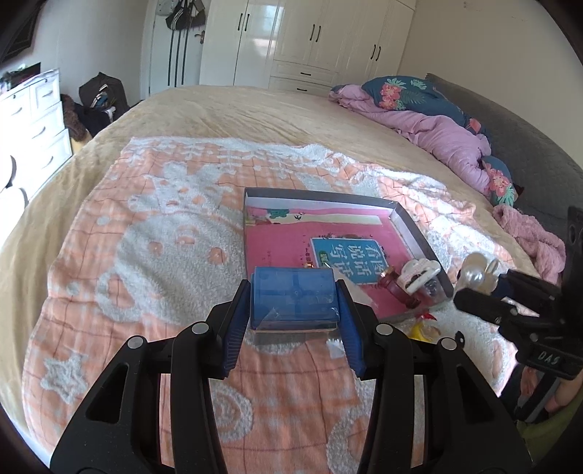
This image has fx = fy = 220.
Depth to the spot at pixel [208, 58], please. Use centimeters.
176.7cm

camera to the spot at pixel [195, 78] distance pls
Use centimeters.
230.8cm

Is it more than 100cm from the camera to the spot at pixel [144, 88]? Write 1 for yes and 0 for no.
1

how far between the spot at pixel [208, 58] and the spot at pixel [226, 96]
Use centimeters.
149.1cm

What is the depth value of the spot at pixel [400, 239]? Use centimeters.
39.4cm

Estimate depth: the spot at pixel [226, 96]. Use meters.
1.002m

